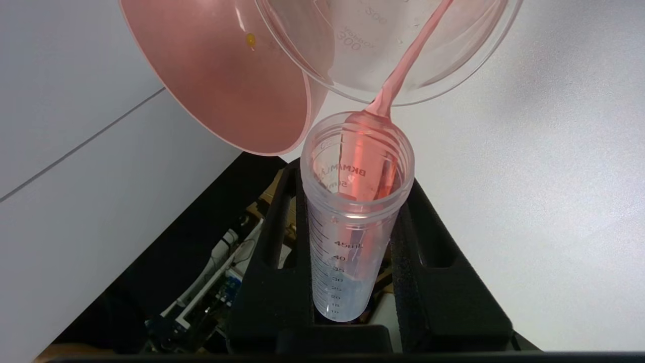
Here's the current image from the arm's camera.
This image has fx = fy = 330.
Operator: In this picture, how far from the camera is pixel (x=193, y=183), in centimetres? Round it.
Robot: The camera is 66 centimetres from pixel (x=193, y=183).
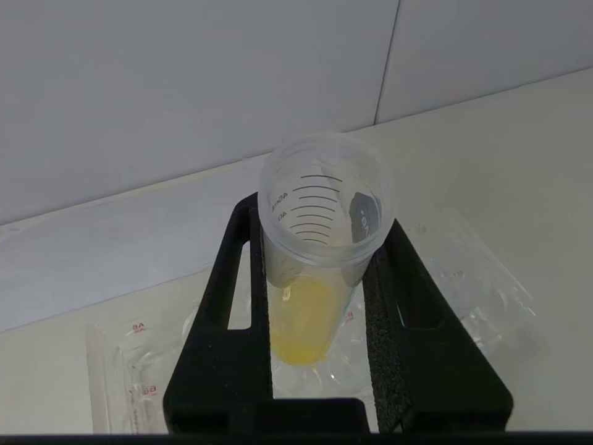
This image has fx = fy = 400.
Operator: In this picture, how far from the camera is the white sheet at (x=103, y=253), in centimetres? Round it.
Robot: The camera is 33 centimetres from the white sheet at (x=103, y=253).
